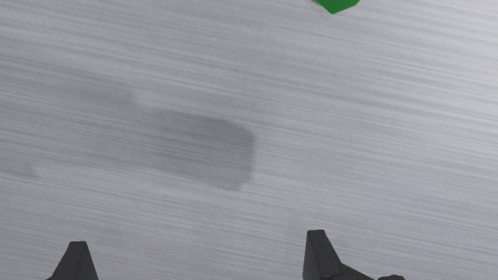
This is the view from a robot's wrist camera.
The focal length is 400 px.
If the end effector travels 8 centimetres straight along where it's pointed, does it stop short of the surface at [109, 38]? no
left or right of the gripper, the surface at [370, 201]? right
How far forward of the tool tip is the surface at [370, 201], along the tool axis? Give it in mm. 34
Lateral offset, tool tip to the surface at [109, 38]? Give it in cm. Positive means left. +3.1
